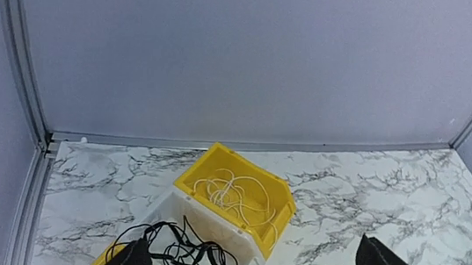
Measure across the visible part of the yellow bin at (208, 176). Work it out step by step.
Real size ≈ 17.8 cm
Opposite edges: (200, 158), (284, 227)
Size in the image = √((284 − 200)² + (227 − 158)²) = 109 px
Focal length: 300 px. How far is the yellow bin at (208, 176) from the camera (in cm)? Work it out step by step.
Depth = focal length × real size ÷ size in the image = 300 × 17.8 ÷ 109 = 49.0 cm
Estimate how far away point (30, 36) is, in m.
0.393
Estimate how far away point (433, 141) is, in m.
0.822
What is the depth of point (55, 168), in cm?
45.8
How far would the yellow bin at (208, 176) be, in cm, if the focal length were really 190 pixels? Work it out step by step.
Depth = focal length × real size ÷ size in the image = 190 × 17.8 ÷ 109 = 31.0 cm
